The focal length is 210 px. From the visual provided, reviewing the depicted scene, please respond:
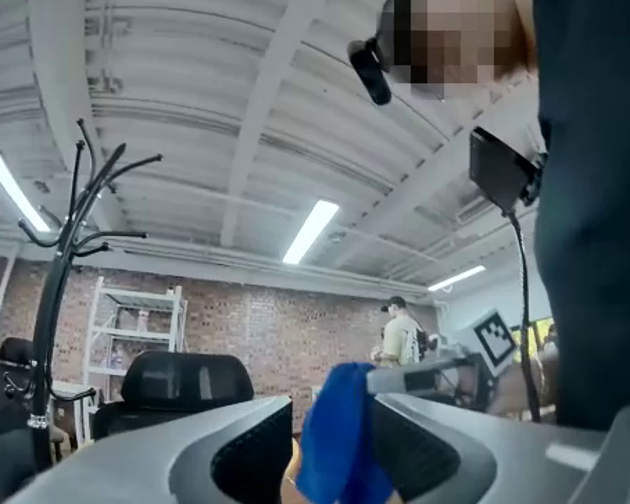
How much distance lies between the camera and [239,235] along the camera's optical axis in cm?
262.8

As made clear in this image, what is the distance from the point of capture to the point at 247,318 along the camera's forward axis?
8.539 ft

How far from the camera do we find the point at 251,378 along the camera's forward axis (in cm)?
225.9

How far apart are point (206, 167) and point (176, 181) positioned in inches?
14.87

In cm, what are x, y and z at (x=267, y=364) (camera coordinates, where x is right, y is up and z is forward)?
(-64.8, -144.5, 243.4)

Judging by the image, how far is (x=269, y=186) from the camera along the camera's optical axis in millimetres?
2130

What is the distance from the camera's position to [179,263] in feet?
7.949

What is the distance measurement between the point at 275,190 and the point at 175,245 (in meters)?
1.354

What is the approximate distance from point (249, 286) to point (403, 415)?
2.946 metres

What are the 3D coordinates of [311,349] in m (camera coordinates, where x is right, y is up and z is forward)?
(-0.063, -1.414, 2.821)

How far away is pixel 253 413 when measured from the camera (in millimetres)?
63

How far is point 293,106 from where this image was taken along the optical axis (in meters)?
1.512

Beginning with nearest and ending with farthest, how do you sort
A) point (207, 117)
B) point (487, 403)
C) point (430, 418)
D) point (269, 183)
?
1. point (430, 418)
2. point (487, 403)
3. point (207, 117)
4. point (269, 183)

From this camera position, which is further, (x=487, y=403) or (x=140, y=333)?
(x=140, y=333)

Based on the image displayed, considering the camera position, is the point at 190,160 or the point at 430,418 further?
the point at 190,160

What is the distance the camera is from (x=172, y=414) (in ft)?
1.265

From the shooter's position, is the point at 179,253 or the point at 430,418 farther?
the point at 179,253

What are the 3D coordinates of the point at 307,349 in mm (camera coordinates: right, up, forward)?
(-124, -1398, 2791)

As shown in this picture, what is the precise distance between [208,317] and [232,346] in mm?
469

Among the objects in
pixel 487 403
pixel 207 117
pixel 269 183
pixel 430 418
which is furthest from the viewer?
pixel 269 183

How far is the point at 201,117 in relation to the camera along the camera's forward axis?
149.2cm

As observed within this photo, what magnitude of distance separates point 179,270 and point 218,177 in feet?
4.153

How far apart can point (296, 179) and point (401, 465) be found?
2.199m
